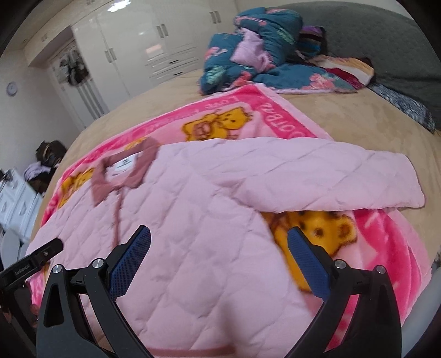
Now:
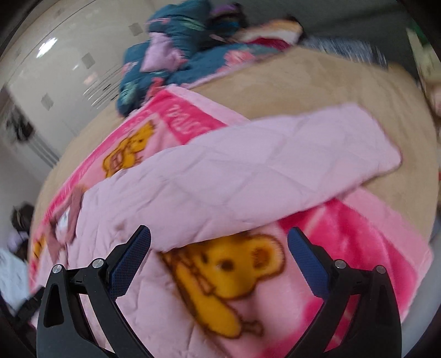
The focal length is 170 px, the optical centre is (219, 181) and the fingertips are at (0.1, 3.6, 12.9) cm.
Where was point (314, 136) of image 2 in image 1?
[378, 167]
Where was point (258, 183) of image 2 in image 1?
[348, 183]
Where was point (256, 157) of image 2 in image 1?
[346, 166]
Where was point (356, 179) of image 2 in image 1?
[397, 202]
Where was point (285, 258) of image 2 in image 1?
[357, 234]
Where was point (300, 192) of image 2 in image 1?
[370, 196]
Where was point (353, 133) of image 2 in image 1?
[400, 173]
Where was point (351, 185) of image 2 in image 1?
[393, 205]
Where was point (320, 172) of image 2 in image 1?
[380, 190]
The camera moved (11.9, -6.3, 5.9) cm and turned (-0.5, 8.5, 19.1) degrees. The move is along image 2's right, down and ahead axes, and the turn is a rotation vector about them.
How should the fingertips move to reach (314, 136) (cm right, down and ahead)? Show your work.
Match in image 1: (378, 167)
Lens distortion: too large to triangulate
Depth ≈ 20.2 cm
Right of the camera ≈ 13.1 cm
Down from the camera ≈ -6.1 cm
Offset = (right, down, depth) - fingertips = (13.1, -6.1, 20.2) - (0.1, 3.6, 12.9) = (13.0, -9.7, 7.3) cm
Between the fingers? no
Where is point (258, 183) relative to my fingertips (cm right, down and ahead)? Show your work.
Match in image 1: (348, 183)
Lens distortion: too large to triangulate
Depth ≈ 17.5 cm
Right of the camera ≈ 4.2 cm
Down from the camera ≈ 0.3 cm
Offset = (right, down, depth) - fingertips = (4.2, 0.3, 17.5) - (0.1, 3.6, 12.9) = (4.1, -3.3, 4.6) cm
Between the fingers? no
